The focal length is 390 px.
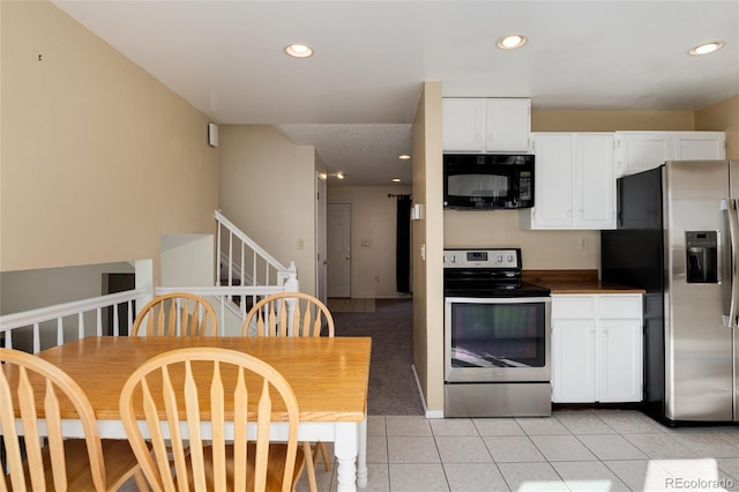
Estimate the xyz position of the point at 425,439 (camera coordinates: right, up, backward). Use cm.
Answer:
(35, -120, -239)

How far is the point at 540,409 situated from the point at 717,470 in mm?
909

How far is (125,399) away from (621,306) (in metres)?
2.99

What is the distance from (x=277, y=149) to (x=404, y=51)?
109 inches

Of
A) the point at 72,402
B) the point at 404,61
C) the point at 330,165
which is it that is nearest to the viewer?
the point at 72,402

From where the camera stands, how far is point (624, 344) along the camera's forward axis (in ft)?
9.06

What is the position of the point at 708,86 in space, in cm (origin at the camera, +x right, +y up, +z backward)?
(242, 114, -276)

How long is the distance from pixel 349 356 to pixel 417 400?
5.13ft

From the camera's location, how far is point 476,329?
105 inches

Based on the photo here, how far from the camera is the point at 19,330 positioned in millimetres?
4312

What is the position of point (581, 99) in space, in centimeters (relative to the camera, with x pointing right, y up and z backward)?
(166, 115, -304)

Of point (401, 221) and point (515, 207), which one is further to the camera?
point (401, 221)

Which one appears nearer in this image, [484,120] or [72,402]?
[72,402]

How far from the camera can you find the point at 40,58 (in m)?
1.76

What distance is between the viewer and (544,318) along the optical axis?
268 cm

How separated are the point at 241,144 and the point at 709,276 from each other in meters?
4.54

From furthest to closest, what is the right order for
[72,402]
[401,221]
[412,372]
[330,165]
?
[401,221] > [330,165] > [412,372] > [72,402]

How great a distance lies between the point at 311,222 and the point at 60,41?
303cm

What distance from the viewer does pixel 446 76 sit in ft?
8.46

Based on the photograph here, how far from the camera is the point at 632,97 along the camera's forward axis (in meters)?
2.97

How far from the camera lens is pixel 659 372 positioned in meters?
2.58

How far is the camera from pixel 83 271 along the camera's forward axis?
12.5 ft

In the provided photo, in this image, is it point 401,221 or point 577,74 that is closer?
point 577,74
